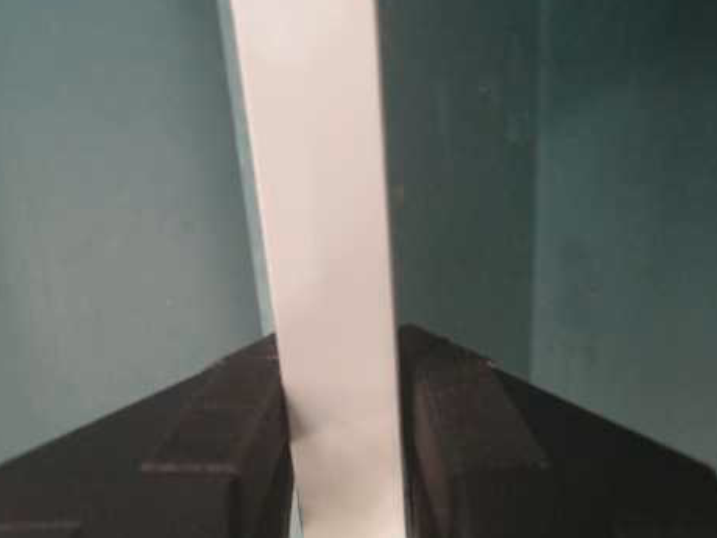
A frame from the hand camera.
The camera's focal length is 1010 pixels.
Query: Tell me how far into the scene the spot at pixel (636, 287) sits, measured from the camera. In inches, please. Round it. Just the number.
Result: 8
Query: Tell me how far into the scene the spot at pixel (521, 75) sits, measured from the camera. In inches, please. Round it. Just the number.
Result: 7
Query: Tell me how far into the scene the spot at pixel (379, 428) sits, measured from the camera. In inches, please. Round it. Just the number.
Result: 5
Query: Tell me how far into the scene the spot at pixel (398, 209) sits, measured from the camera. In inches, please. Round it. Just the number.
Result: 8
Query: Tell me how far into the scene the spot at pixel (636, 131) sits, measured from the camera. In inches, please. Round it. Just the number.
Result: 8
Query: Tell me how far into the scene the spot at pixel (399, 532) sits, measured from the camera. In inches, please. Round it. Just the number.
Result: 5
